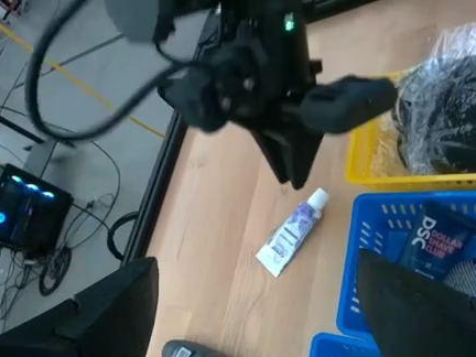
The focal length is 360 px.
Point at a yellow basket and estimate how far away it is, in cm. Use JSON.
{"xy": [366, 136], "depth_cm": 33.2}
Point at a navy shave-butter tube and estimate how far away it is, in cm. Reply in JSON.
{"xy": [444, 229], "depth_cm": 26.3}
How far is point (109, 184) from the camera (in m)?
2.33
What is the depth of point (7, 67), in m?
5.01
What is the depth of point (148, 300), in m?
0.10
